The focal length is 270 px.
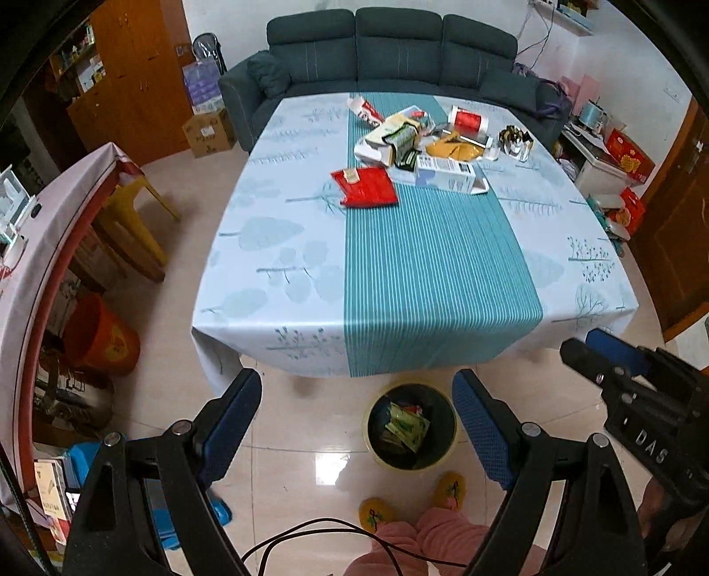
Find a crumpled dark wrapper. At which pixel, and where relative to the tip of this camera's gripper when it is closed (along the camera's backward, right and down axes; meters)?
[514, 138], offset (-0.257, 0.309, -0.343)

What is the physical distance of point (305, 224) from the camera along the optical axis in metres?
0.331

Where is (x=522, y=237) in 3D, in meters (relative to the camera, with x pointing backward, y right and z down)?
(-0.316, 0.232, -0.085)

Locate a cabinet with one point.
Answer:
(603, 164)

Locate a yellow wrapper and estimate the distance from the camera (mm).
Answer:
[454, 151], 380 mm

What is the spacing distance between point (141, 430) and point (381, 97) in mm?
1428

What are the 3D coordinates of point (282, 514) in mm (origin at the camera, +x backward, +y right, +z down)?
(-663, -229, 697)

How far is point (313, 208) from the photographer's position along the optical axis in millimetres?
345

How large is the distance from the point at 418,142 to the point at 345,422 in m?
0.794

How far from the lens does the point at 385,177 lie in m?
0.359

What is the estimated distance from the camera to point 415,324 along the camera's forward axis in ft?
0.870

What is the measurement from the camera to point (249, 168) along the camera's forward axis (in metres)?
0.405

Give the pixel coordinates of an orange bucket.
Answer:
(104, 337)

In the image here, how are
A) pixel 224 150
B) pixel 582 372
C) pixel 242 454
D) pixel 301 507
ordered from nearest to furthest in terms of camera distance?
1. pixel 582 372
2. pixel 301 507
3. pixel 242 454
4. pixel 224 150

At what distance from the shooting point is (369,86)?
1.291m

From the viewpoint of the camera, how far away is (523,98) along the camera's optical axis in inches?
41.22

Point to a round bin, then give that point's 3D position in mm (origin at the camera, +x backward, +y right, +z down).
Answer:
(410, 428), at (-729, 168, 377)

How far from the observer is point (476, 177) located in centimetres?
35.9

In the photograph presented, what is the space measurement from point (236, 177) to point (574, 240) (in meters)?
1.696

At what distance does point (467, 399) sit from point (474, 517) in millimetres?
942

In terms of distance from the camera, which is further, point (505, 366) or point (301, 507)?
point (505, 366)

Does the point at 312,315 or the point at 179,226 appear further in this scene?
the point at 179,226

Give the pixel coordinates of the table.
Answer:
(284, 248)
